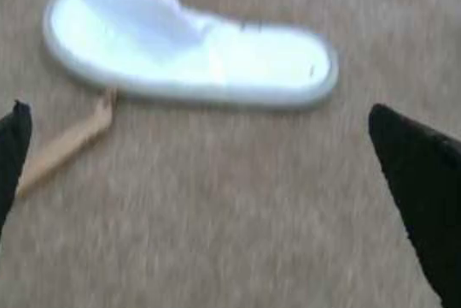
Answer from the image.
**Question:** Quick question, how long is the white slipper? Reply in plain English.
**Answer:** From one end to the other, the white slipper is roughly 0.278 metres.

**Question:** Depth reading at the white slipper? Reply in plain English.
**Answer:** The image puts the white slipper at a depth of 0.385 metres.

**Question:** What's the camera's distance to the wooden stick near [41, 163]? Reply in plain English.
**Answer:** Measured from the camera, the wooden stick near [41, 163] is 0.306 metres away.

